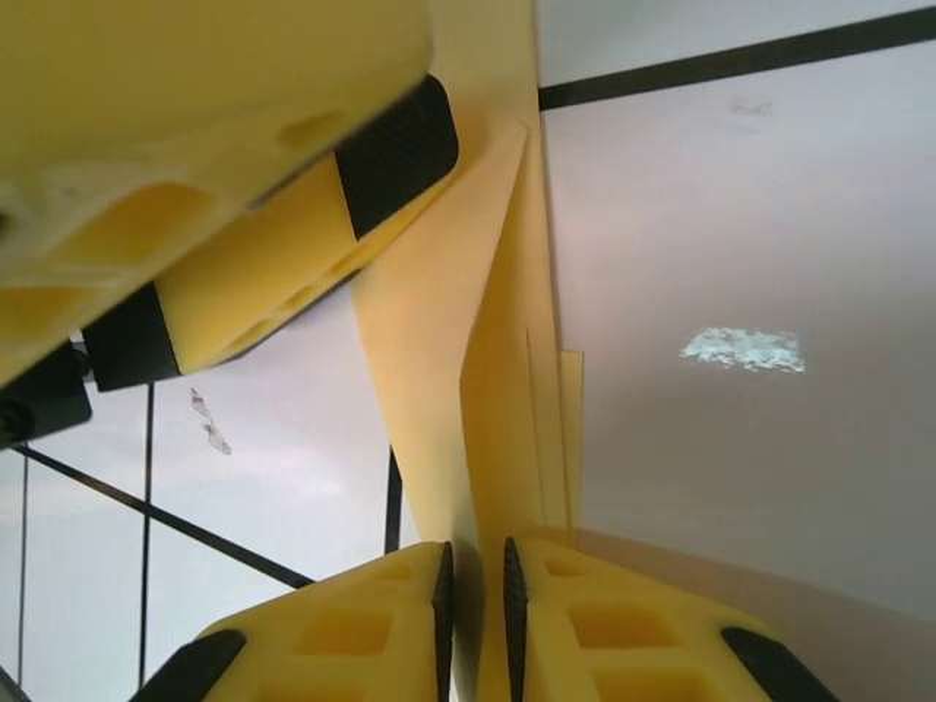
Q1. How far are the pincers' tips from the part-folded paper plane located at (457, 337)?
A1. 3.9 centimetres

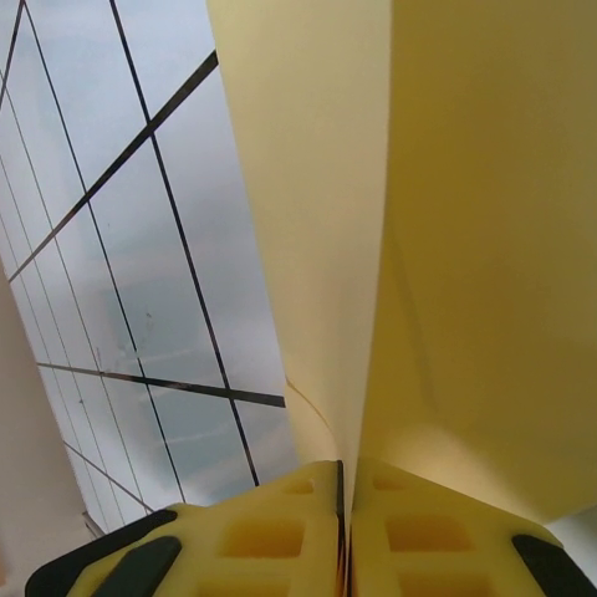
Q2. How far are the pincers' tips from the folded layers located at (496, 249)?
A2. 5.1 centimetres

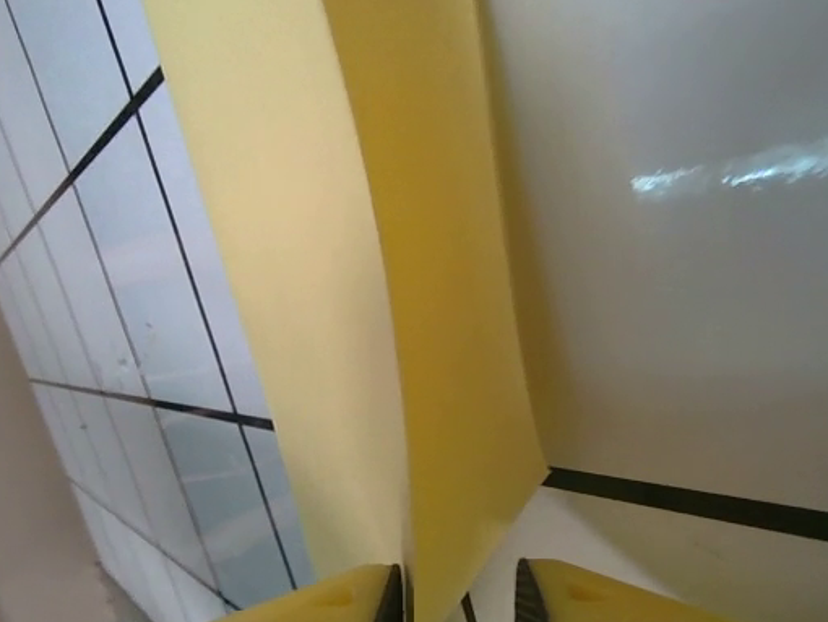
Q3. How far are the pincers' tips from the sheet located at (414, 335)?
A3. 3.8 centimetres

